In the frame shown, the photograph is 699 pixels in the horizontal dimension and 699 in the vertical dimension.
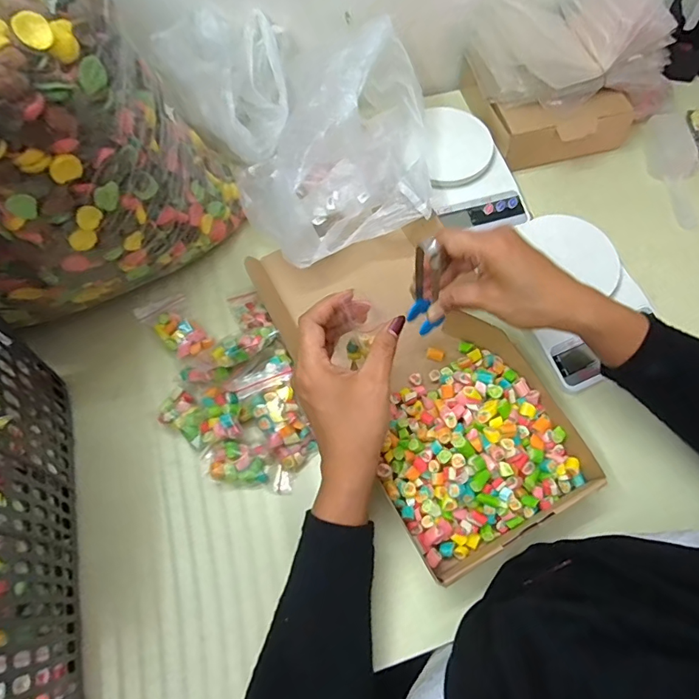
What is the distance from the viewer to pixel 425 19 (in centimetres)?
55.0

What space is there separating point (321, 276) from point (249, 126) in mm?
190

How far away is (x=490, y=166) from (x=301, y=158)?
0.237m

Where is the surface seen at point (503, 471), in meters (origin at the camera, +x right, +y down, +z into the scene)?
(0.131, 0.103, 0.380)

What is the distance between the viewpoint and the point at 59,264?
401mm

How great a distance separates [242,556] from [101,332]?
10.60 inches

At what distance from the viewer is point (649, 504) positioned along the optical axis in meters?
0.391

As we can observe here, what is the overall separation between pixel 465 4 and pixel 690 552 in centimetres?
59.2

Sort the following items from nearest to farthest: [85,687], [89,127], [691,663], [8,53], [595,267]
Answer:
[691,663] < [8,53] < [89,127] < [85,687] < [595,267]

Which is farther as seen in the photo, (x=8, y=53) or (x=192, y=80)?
(x=192, y=80)

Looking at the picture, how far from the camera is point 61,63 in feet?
1.040

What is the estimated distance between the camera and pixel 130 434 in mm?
464

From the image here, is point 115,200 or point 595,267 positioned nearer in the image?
point 115,200

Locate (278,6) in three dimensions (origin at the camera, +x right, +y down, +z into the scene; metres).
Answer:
(-0.069, -0.350, 0.508)

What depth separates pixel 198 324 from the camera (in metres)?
0.511

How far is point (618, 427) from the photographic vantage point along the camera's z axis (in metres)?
0.420

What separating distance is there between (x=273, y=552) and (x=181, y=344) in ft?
0.721

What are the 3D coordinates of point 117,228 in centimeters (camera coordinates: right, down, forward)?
(-18.0, -9.5, 40.0)

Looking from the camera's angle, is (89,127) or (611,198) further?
(611,198)

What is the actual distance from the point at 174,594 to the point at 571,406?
15.43 inches

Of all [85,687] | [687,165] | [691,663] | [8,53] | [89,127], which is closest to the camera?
[691,663]

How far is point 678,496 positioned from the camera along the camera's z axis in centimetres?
38.4

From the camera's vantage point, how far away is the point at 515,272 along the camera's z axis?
0.344 meters
